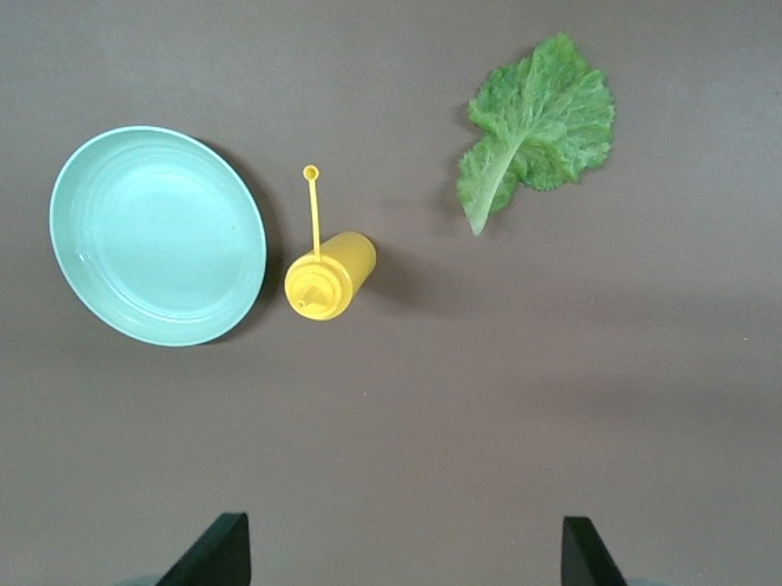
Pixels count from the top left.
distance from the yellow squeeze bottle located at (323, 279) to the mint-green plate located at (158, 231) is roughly 24 centimetres
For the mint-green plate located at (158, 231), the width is 20 centimetres.
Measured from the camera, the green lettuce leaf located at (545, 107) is 45 centimetres away.
